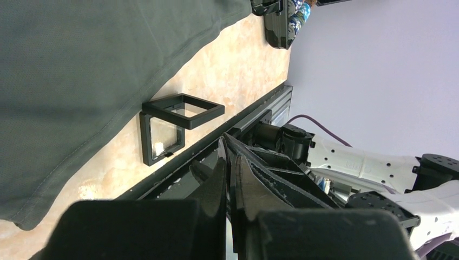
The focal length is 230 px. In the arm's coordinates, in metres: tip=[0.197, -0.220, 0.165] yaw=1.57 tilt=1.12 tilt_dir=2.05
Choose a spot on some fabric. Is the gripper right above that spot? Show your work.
Fabric: pixel (93, 53)
Where the gripper would land: (90, 117)
Offset right in the picture ~ 0.016 m
Offset up in the picture ~ 0.055 m
Picture right, in the arm's axes = (cos(yaw), sin(yaw)) = (cos(1.57), sin(1.57)) = (0.001, 1.000)
Picture up, in the arm's axes = (-sin(yaw), cos(yaw)) = (-1.000, 0.001)
Move = offset right * picture right + offset up * picture up = 0.016 * (0.001, 1.000) + 0.055 * (-1.000, 0.001) = (-0.055, 0.016) m
New position = tip + move = (0.197, -0.220) + (-0.055, 0.016) = (0.142, -0.204) m
Length of the move = sqrt((-0.055)**2 + 0.016**2) = 0.057 m
Lined up (within 0.02 m)? 0.057 >= 0.02, so no
